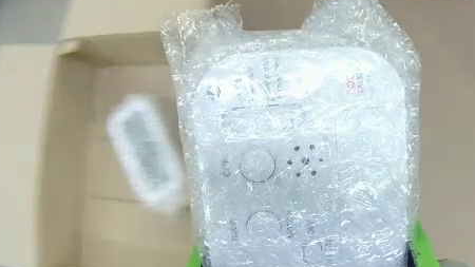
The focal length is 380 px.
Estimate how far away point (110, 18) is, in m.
0.483
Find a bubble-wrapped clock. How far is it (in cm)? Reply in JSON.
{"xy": [292, 180], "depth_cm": 11.6}
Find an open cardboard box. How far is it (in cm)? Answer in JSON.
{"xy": [23, 149], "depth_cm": 46.3}
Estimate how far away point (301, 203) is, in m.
0.117
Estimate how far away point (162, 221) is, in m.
0.524
